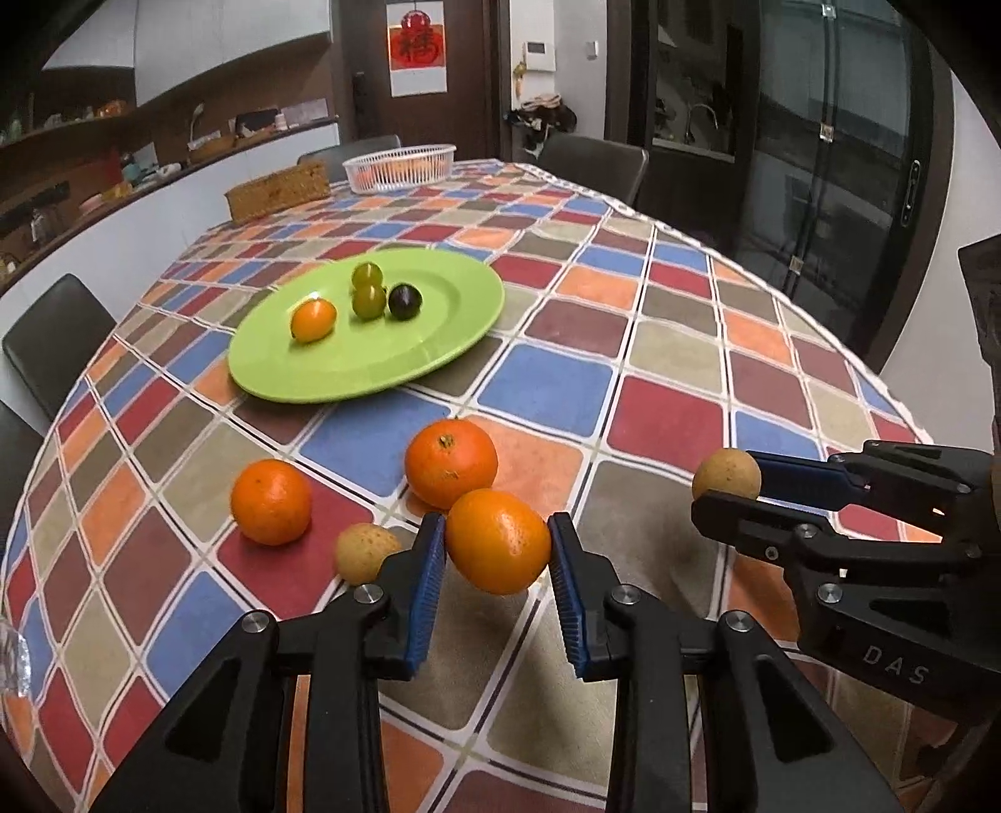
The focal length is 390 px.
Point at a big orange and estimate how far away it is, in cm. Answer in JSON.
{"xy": [450, 461], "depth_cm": 15.2}
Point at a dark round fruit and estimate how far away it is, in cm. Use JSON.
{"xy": [405, 297], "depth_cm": 26.3}
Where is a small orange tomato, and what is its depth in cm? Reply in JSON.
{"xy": [314, 317], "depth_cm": 24.6}
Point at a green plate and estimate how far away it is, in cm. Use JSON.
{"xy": [366, 357], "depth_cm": 24.2}
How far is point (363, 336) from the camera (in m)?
0.261
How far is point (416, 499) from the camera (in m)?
0.172
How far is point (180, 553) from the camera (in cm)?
14.4
